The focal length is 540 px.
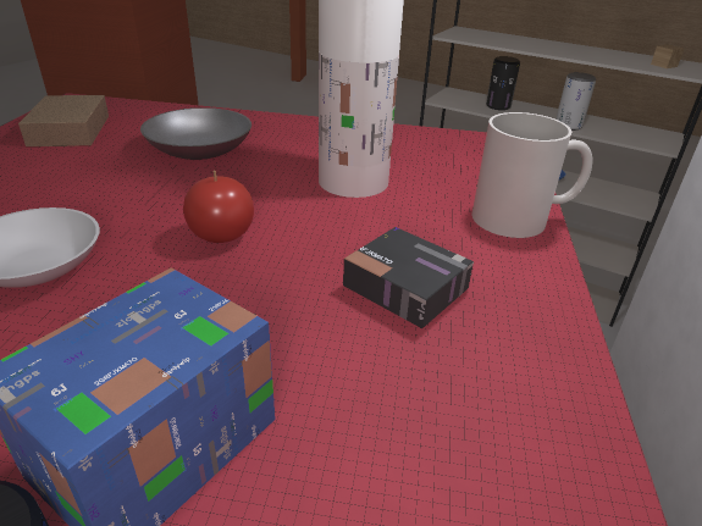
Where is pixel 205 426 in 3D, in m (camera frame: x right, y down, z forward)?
(-0.082, 0.093, 0.306)

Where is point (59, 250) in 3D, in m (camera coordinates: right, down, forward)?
(-0.280, -0.012, 0.521)

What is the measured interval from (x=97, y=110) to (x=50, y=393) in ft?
2.019

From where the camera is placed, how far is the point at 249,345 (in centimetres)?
31.2

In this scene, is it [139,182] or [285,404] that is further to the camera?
[139,182]

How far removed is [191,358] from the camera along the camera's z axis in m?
0.292

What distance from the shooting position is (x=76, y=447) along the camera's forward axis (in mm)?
244

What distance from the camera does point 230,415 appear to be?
1.057ft

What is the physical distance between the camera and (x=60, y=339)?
0.985 feet

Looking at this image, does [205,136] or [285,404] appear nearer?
[285,404]

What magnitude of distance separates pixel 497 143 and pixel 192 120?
44.9 centimetres

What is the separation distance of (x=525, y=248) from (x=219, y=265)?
12.29 inches

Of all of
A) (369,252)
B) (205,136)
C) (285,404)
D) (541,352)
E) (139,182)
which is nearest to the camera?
(285,404)

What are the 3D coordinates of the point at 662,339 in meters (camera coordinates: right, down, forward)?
(0.490, 0.121, 0.845)

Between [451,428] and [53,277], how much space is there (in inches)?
13.94

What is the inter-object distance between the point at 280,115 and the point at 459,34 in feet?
2.416

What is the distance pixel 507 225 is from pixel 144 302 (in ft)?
1.265

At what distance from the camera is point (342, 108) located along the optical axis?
0.585 metres

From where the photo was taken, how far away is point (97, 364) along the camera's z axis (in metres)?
0.286

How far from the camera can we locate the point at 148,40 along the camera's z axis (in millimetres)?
1689

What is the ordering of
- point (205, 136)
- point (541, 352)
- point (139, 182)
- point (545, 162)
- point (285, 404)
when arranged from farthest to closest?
point (205, 136), point (139, 182), point (545, 162), point (541, 352), point (285, 404)

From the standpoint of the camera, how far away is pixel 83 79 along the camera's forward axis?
1.732m

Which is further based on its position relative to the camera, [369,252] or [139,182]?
[139,182]
